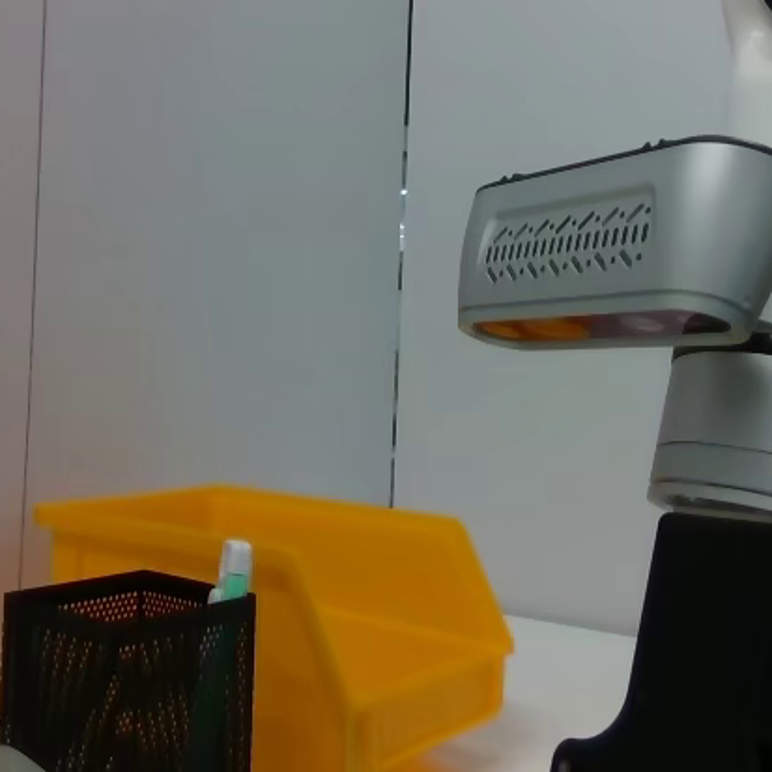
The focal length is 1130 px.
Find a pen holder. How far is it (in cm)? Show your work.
Pixel: (126, 673)
Edges: (2, 671), (253, 671)
Apparent size = 253 − 2 = 251 px
Actual size ≈ 9.6 cm
Distance from the camera = focal length × actual size / apparent size = 1130 × 9.6 / 251 = 43.2 cm
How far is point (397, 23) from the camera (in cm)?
99.6
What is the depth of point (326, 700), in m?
0.490
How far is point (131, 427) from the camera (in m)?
0.731
